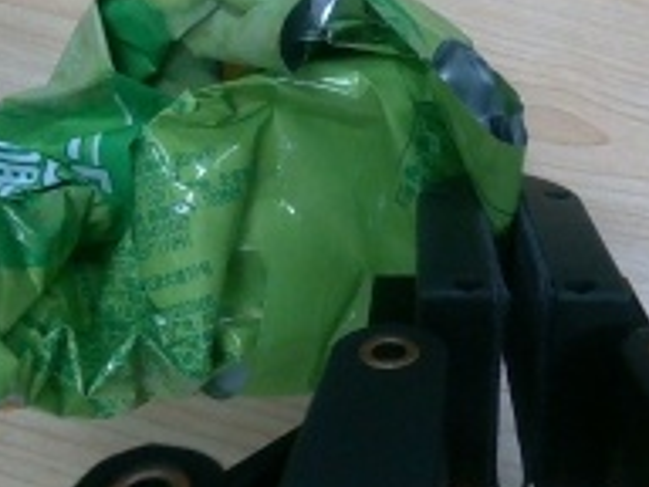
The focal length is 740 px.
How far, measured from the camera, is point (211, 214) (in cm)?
9.8

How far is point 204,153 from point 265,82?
0.013 m

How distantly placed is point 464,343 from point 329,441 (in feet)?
0.074

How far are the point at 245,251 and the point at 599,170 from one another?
0.112 m

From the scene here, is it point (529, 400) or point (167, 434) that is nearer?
point (529, 400)

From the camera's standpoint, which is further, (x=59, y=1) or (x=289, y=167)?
(x=59, y=1)

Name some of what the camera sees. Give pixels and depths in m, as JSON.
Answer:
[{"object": "crumpled green wrapper", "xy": [160, 207], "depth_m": 0.098}]

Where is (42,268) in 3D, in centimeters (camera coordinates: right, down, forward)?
(-3.5, 0.3, 9.8)

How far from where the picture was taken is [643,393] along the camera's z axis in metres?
0.065

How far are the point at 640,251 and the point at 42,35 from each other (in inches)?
6.40

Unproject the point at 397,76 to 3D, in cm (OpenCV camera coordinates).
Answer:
(1.1, -2.5, 10.8)

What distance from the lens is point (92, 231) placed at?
0.104 meters

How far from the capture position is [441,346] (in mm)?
73

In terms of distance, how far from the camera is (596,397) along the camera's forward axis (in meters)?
0.078

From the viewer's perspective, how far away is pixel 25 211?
0.099 metres

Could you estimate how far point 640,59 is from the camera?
0.193 metres

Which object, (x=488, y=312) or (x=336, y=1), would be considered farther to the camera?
(x=336, y=1)

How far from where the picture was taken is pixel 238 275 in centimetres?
10.1
